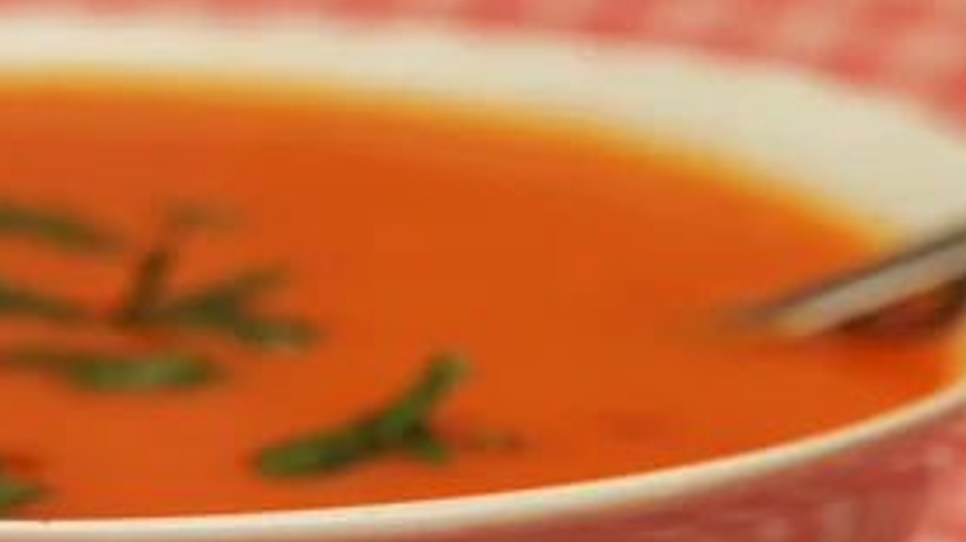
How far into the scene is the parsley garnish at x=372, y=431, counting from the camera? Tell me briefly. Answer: It's about 0.522 m away.
